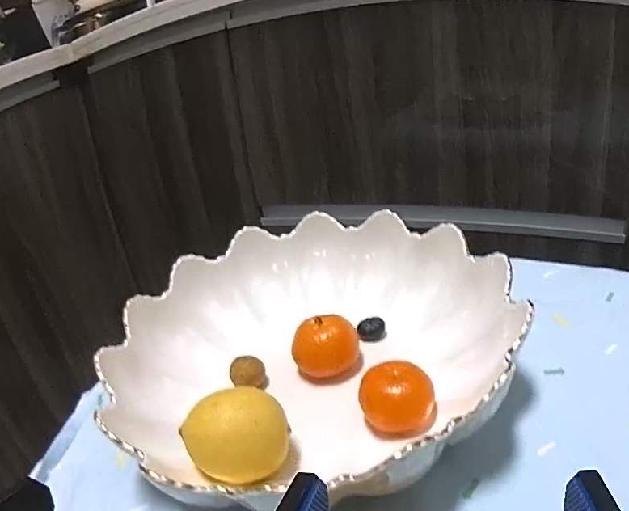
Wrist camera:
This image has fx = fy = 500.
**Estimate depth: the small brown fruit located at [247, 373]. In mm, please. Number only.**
335

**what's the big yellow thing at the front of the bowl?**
It's a lemon.

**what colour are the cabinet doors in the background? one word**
Brown

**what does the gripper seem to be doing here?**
It looks like it's picking fruit from, or placing fruit into, a bowl.

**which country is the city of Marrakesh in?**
Marrakesh is in Morocco.

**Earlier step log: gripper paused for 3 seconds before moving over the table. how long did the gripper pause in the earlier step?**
3 seconds

